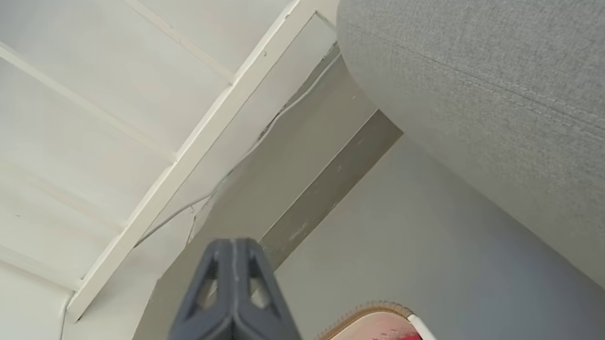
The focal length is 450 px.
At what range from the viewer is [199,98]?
1.087 metres

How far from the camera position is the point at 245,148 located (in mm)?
1138

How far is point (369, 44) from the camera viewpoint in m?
0.438

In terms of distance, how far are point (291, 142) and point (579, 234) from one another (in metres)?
0.718

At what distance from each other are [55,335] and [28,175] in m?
0.379

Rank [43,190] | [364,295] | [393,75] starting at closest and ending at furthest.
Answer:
1. [393,75]
2. [364,295]
3. [43,190]

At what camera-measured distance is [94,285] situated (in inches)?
36.17

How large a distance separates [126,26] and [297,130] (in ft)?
1.461

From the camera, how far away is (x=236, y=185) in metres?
1.055

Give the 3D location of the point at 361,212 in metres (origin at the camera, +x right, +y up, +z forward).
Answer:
(0.100, -0.075, 0.794)

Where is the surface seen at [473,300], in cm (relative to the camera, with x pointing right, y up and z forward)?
(20.4, -15.9, 56.5)

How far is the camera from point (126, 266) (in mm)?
1056

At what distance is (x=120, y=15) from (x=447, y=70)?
839mm

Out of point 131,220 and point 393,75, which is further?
point 131,220

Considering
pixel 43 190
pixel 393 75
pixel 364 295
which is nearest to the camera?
pixel 393 75

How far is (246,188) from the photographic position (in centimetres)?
100.6

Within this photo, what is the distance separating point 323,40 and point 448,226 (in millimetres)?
589

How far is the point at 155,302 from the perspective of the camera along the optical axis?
1.045m

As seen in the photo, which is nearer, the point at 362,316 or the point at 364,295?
the point at 362,316

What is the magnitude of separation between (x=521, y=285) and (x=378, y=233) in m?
0.236

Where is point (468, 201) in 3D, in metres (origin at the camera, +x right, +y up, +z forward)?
(0.223, -0.046, 0.652)

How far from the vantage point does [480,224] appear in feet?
2.032

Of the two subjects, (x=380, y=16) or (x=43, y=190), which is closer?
(x=380, y=16)
